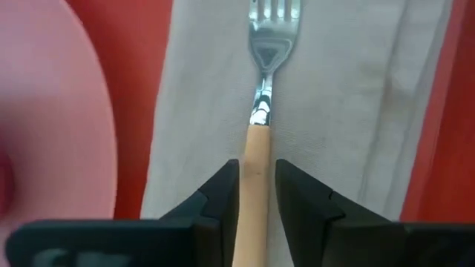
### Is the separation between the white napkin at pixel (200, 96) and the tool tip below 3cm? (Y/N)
N.

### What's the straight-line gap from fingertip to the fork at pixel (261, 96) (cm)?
3.4

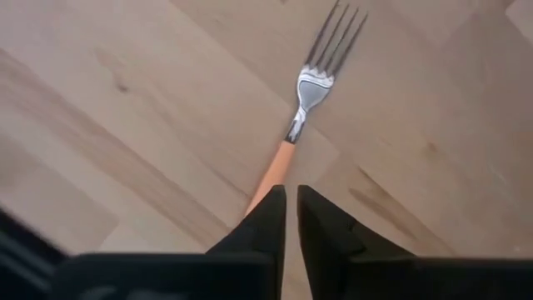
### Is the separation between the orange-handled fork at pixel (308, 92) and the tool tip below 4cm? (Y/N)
N.

